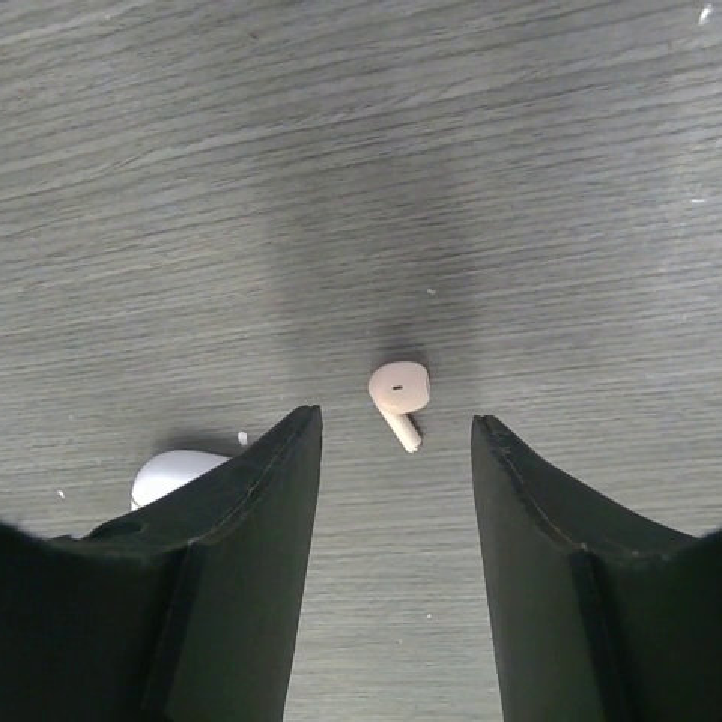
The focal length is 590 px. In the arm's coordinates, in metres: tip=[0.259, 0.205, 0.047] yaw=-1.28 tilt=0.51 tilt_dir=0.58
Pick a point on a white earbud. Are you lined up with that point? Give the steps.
White earbud: at (397, 384)
Where the gripper would land: (406, 397)
Gap right in the image ≈ -0.003 m
Gap up in the image ≈ 0.004 m
Image right, in the arm's axes = (cos(yaw), sin(yaw)) = (cos(-1.28), sin(-1.28)) = (0.287, -0.958)
Image up, in the arm's axes = (-sin(yaw), cos(yaw)) = (0.958, 0.287)
Move = gap right · image right + gap up · image up = -0.003 · (0.287, -0.958) + 0.004 · (0.958, 0.287) = (0.003, 0.004) m
New position = tip + move = (0.259, 0.205) + (0.003, 0.004) = (0.262, 0.209) m
Length of the move = √(0.003² + 0.004²) = 0.005 m
Lined up (within 0.02 m)? 0.005 < 0.02, so yes
